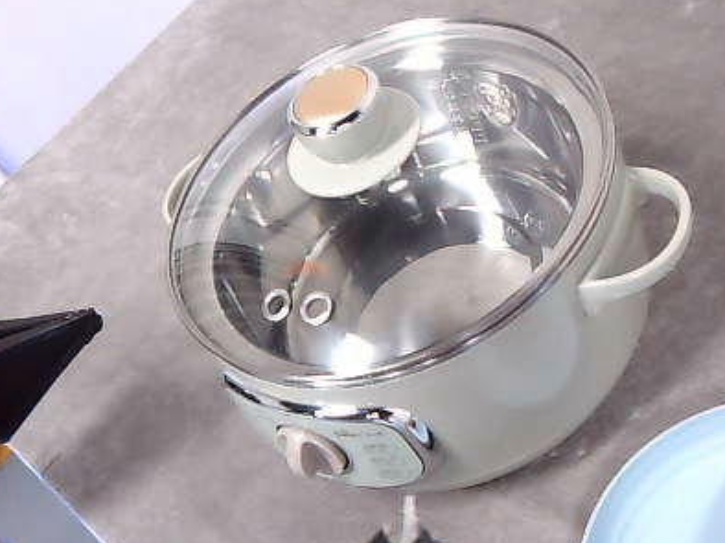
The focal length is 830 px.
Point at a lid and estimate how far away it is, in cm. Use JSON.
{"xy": [400, 196], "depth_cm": 52.0}
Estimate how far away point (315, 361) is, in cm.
48.1
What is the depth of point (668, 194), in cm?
38.5
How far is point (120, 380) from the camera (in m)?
0.611
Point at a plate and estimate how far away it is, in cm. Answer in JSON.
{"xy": [674, 519], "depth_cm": 41.7}
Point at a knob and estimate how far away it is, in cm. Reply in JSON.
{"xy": [310, 455], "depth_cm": 41.1}
